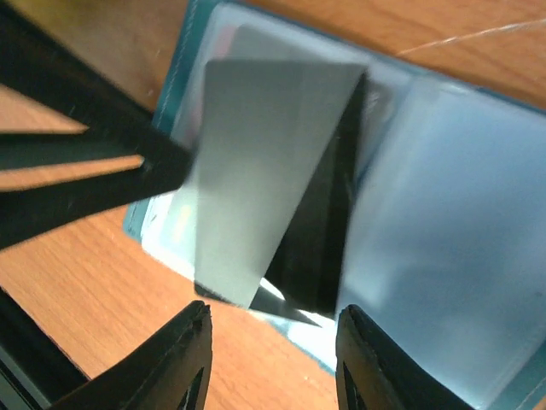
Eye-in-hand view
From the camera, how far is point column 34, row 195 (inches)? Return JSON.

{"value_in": 3.6}

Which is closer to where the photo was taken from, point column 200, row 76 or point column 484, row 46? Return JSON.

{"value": "point column 484, row 46"}

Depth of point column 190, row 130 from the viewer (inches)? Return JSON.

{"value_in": 4.7}

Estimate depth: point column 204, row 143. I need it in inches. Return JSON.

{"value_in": 4.6}

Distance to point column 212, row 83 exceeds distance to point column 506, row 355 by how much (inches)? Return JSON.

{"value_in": 0.8}

